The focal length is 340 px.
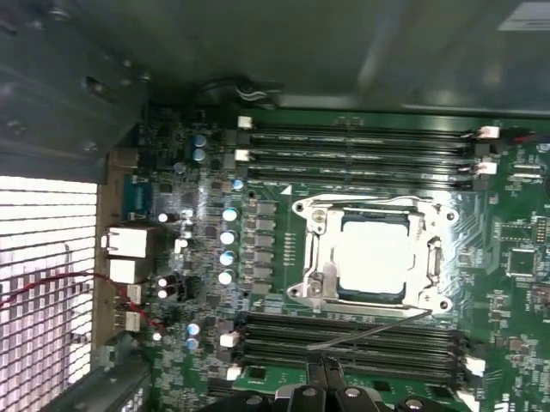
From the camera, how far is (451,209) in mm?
213

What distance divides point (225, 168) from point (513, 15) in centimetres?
15.8

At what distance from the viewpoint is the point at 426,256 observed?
0.702ft

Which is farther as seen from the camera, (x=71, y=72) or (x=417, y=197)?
(x=417, y=197)

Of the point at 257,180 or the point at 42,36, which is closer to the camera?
the point at 42,36

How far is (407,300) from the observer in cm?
21.9

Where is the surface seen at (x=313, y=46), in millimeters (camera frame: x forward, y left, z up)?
(141, -16, 68)

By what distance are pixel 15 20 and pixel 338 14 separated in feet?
0.334

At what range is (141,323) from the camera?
224 millimetres

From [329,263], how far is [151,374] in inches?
5.62

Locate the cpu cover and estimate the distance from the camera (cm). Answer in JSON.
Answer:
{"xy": [427, 257], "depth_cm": 21.4}

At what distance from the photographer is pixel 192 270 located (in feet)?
0.737

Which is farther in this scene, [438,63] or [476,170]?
[476,170]

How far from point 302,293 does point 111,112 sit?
0.497ft

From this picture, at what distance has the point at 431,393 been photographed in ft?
0.690

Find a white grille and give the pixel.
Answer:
[43,275]

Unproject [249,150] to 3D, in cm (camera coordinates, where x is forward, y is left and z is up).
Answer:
(21.6, 1.6, 3.8)

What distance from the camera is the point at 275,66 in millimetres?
162

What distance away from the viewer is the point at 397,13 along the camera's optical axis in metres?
0.113
